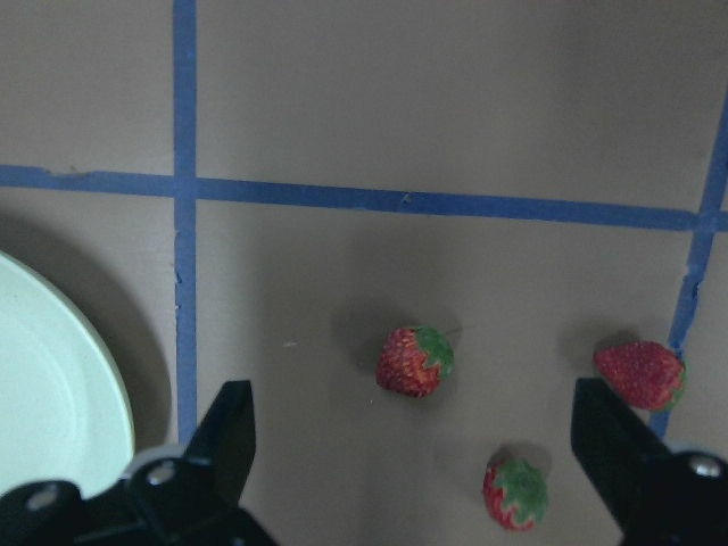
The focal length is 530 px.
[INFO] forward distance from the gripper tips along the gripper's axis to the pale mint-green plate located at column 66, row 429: 0.092 m
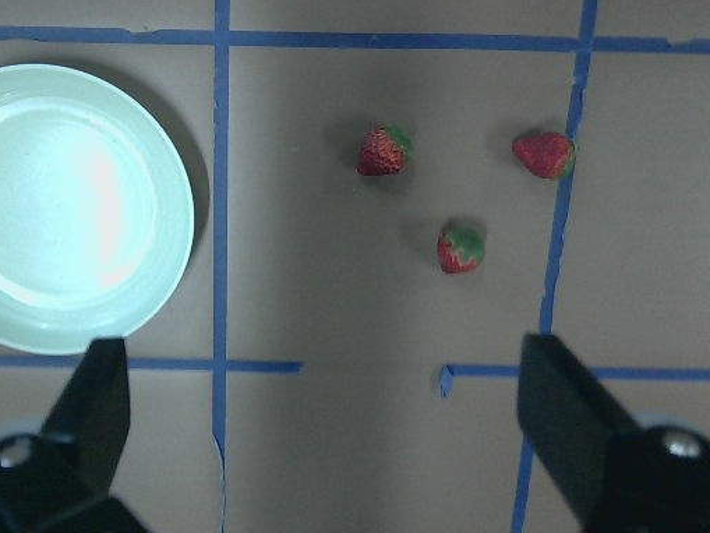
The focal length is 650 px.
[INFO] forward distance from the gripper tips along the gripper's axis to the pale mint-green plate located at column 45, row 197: 0.292 m
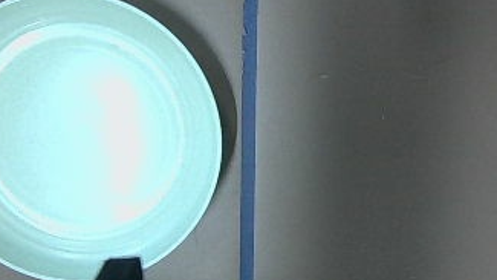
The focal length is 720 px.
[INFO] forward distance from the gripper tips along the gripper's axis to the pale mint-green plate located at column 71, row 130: 0.323 m
